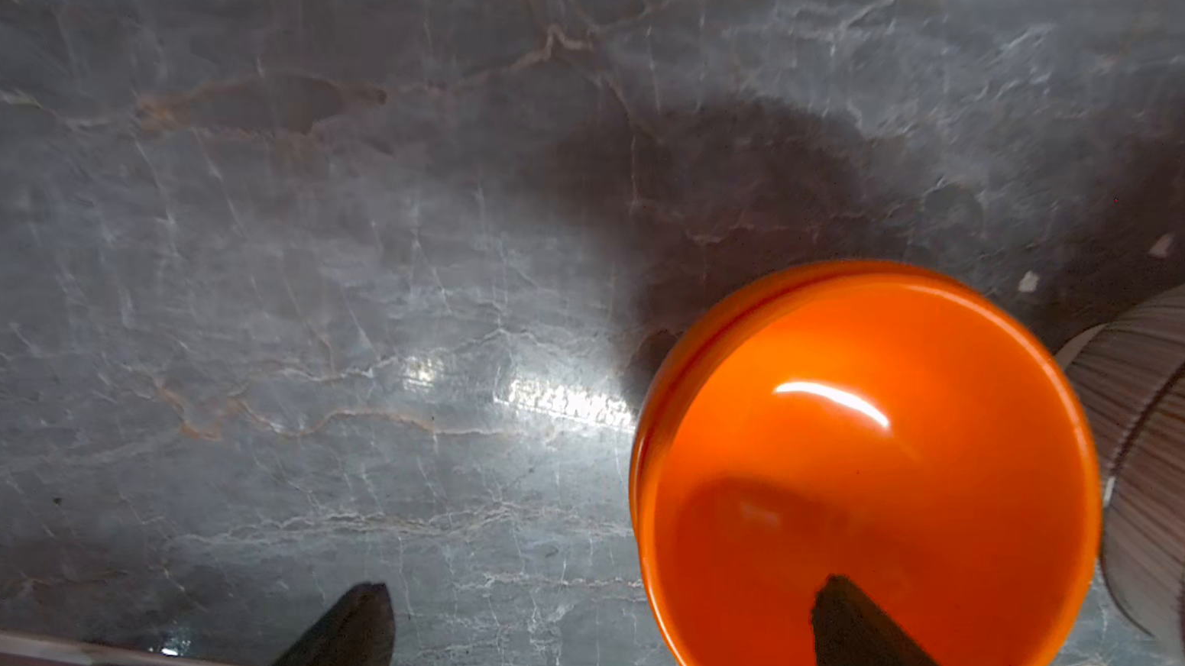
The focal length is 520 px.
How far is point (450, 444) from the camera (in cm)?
19.1
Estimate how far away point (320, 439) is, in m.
0.19
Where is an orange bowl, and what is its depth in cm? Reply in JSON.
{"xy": [862, 435], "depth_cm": 16.2}
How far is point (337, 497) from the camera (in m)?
0.20
